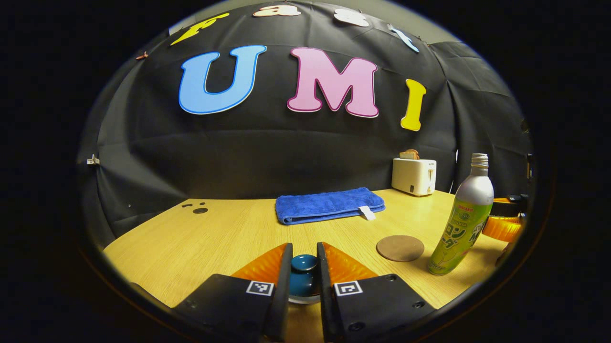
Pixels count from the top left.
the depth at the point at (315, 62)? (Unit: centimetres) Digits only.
39.8
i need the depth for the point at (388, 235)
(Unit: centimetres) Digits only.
25.3
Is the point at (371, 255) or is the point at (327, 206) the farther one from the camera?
point at (327, 206)
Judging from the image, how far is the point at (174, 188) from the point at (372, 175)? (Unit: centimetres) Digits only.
80.7
